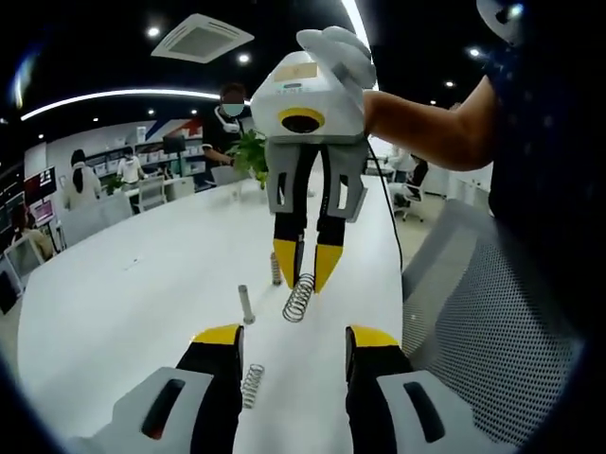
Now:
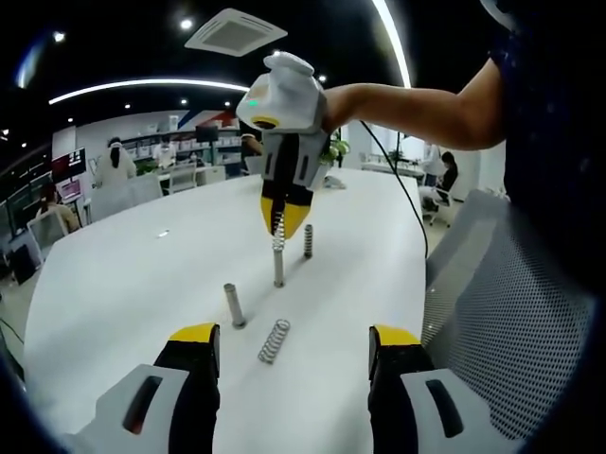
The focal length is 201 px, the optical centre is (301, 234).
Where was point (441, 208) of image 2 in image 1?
[413, 203]
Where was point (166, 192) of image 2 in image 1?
[136, 208]
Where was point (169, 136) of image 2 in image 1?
[137, 148]
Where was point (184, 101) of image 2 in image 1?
[151, 111]
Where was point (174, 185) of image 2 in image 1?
[144, 201]
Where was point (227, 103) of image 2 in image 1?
[194, 111]
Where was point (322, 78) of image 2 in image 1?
hidden
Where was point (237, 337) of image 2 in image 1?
hidden
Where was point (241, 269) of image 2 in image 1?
[210, 303]
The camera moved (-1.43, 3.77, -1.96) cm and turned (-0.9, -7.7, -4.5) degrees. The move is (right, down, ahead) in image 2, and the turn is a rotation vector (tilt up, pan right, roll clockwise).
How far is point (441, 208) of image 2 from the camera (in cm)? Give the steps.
In image 1: (413, 203)
Lens distortion: too large to triangulate
Depth by eye ≈ 350.8 cm
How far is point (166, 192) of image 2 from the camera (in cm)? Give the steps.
In image 1: (136, 208)
Lens distortion: too large to triangulate
Depth by eye ≈ 250.2 cm
